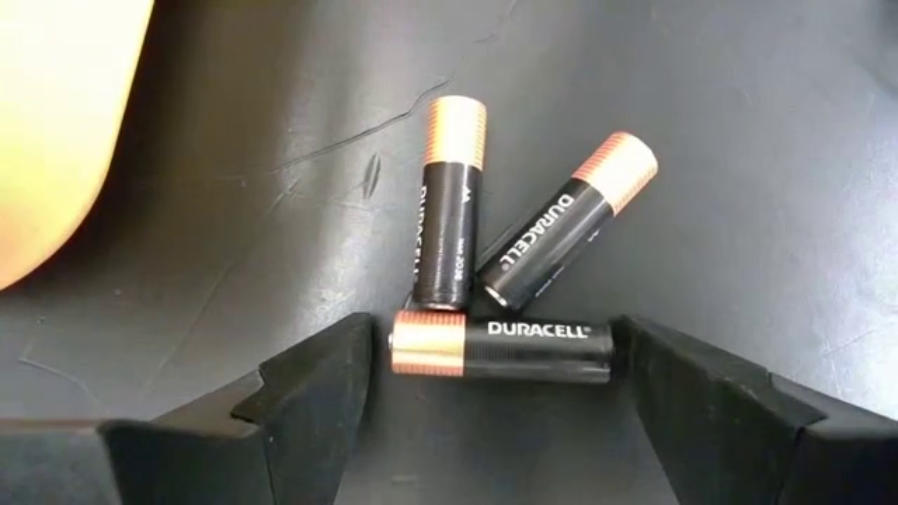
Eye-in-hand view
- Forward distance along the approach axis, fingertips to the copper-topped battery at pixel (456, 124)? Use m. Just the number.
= 0.017
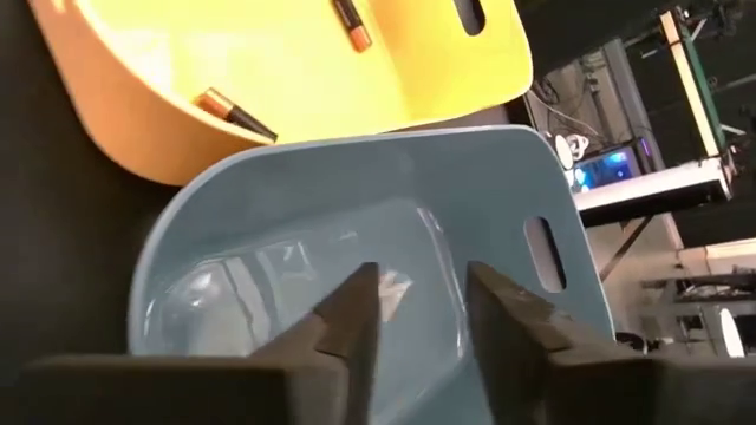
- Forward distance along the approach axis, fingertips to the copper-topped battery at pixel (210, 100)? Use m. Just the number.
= 0.143
